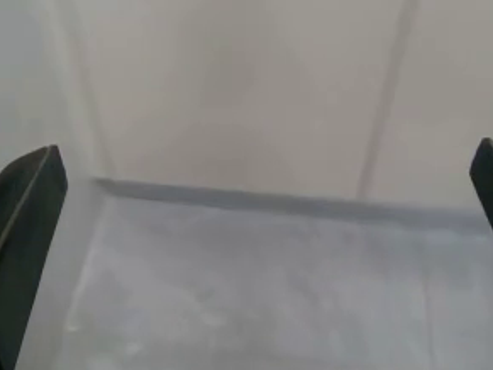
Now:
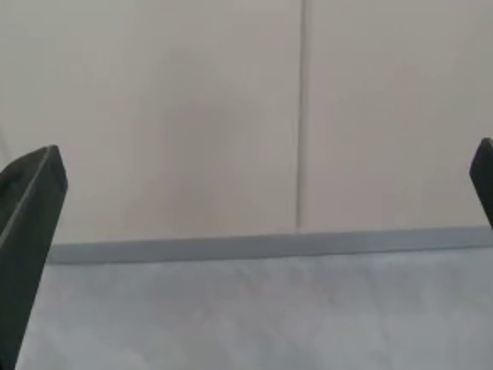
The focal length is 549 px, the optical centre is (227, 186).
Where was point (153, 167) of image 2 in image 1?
[230, 125]
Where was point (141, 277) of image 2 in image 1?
[200, 220]
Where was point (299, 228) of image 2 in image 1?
[362, 196]
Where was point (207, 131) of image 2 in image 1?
[289, 99]
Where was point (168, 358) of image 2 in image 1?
[220, 302]
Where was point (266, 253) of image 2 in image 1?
[323, 212]
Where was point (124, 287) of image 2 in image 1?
[183, 228]
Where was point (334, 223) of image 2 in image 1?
[397, 197]
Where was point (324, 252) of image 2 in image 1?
[379, 218]
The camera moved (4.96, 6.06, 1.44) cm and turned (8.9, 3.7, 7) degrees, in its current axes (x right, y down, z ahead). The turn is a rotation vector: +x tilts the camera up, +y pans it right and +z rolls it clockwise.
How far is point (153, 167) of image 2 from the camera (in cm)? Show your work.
In image 1: (230, 125)
Lens distortion: small
Corrected for the turn = (230, 125) rotated by (-8.9, -3.7, -7) degrees = (192, 213)
Parallax in y = 213 − 167 = 46 px
Pixels from centre = 213 − 186 = 27 px
Depth = (focal length × move down − pixels from centre × move ahead) ÷ parallax = (549 × 6.06 − 27 × 1.44) ÷ 46 = (3326.94 − 38.88) ÷ 46 = 3288.06 ÷ 46 = 71.5 cm
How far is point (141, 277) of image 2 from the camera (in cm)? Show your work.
In image 1: (200, 220)
Lens distortion: small
Corrected for the turn = (200, 220) rotated by (-8.9, -3.7, -7) degrees = (173, 313)
Parallax in y = 313 − 277 = 36 px
Pixels from centre = 313 − 186 = 127 px
Depth = (focal length × move down − pixels from centre × move ahead) ÷ parallax = (549 × 6.06 − 127 × 1.44) ÷ 36 = (3326.94 − 182.88) ÷ 36 = 3144.06 ÷ 36 = 87.3 cm
